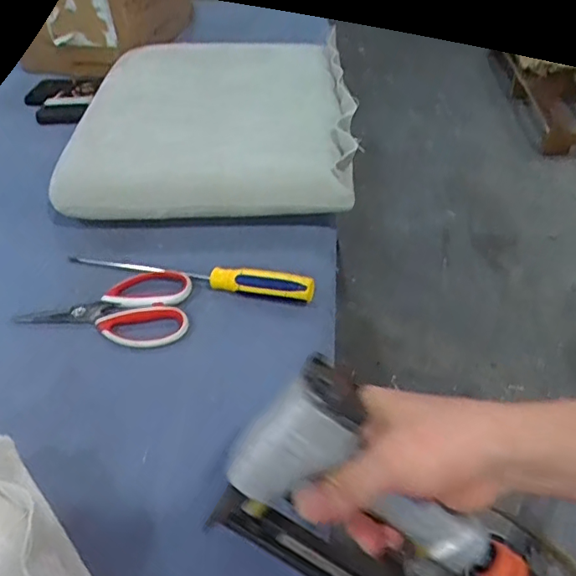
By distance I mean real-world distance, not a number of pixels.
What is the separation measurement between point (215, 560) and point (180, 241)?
0.373 metres

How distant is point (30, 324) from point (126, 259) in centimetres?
12.9

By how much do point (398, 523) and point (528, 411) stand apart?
110 millimetres

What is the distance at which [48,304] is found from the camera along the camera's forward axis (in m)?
0.602

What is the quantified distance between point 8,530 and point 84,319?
24.6cm

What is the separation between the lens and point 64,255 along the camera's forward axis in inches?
26.07

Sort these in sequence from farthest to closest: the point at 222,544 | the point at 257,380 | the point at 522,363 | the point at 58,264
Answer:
the point at 522,363 → the point at 58,264 → the point at 257,380 → the point at 222,544

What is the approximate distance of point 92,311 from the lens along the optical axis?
22.98 inches

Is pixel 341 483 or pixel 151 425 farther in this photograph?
pixel 151 425

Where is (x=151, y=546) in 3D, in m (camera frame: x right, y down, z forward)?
(-0.103, 0.194, 0.416)

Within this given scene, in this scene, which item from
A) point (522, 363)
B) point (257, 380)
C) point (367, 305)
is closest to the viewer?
point (257, 380)

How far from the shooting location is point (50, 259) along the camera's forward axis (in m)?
0.657

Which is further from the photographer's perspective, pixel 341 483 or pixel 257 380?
pixel 257 380

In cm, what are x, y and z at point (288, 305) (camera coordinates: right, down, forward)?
(0.0, 1.8, 57.9)

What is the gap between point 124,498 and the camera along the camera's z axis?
0.443m

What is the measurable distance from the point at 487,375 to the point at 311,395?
104.0cm

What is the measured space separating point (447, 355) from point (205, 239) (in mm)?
876

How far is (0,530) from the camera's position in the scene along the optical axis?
0.371m

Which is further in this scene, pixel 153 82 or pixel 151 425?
pixel 153 82

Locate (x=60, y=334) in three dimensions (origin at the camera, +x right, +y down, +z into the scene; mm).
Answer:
(-232, 47, 565)

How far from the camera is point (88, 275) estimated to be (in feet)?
2.054

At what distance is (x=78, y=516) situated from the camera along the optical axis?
16.99 inches

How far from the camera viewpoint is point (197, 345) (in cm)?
54.3
